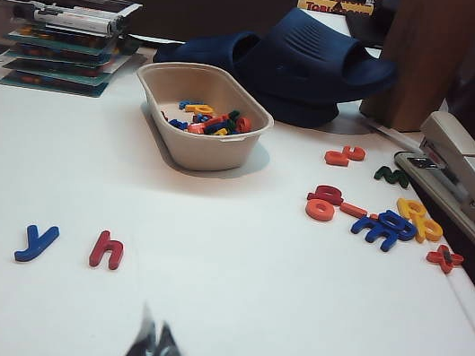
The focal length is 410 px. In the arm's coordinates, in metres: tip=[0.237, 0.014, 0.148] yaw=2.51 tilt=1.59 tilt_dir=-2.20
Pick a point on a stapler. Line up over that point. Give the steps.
Stapler: pixel (444, 171)
Spot straight below the gripper: below the picture
Gap right in the picture ≈ 0.263 m
Gap up in the picture ≈ 0.295 m
Picture right, in the arm's axes = (cos(yaw), sin(yaw)) = (cos(2.51), sin(2.51)) = (-0.807, 0.590)
Picture up, in the arm's axes = (-sin(yaw), cos(yaw)) = (-0.590, -0.807)
Move = gap right × picture right + gap up × picture up = 0.263 × (-0.807, 0.590) + 0.295 × (-0.590, -0.807) = (-0.386, -0.083) m
Target = tip + move = (0.237, 0.014) + (-0.386, -0.083) = (-0.149, -0.069) m
Length of the move = √((-0.386)² + (-0.083)²) = 0.395 m
Lined up before the move (within 0.02 m)? 0.395 ≥ 0.02, so no
